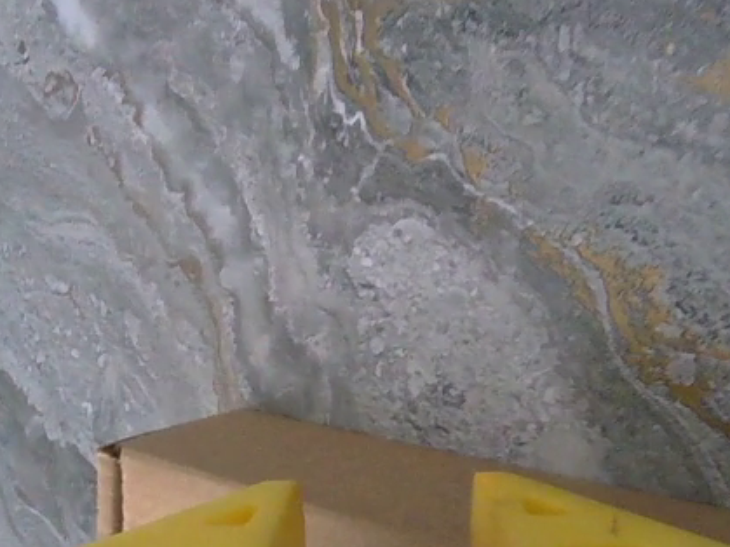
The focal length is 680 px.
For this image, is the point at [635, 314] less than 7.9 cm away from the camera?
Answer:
no
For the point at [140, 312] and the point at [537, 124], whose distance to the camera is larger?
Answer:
the point at [140, 312]
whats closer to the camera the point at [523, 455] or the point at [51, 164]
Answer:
the point at [523, 455]
